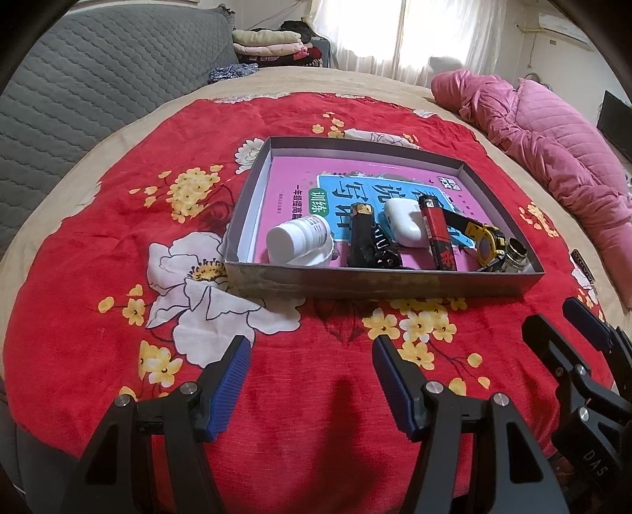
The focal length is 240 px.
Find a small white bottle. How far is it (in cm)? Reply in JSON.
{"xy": [292, 240], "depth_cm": 15.4}
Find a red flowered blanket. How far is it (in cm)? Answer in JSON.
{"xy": [126, 302], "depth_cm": 15.7}
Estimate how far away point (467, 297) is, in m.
0.191
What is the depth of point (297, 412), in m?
0.129
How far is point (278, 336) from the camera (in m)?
0.163
